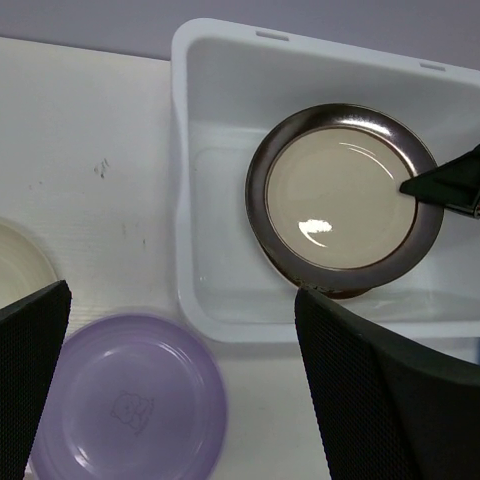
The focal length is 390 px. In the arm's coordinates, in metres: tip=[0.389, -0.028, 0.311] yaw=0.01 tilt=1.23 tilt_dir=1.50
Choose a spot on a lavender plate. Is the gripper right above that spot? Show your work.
Lavender plate: at (135, 407)
Spot straight below the gripper: (124, 345)
Offset right in the image: about 0.016 m
Offset up in the image: about -0.062 m
Image right, in the arm's axes = (cos(yaw), sin(yaw)) = (cos(0.01), sin(0.01)) = (1.000, 0.010)
Image up, in the arm's axes = (-sin(yaw), cos(yaw)) = (-0.010, 1.000)
Move = offset right * image right + offset up * image up = 0.016 * (1.000, 0.010) + (-0.062) * (-0.010, 1.000) = (0.017, -0.062) m
New position = tip + move = (0.389, -0.028) + (0.017, -0.062) = (0.406, -0.090) m
Distance to move = sqrt(0.017^2 + (-0.062)^2) = 0.064 m
Lined up (within 0.02 m)? 0.064 >= 0.02, so no
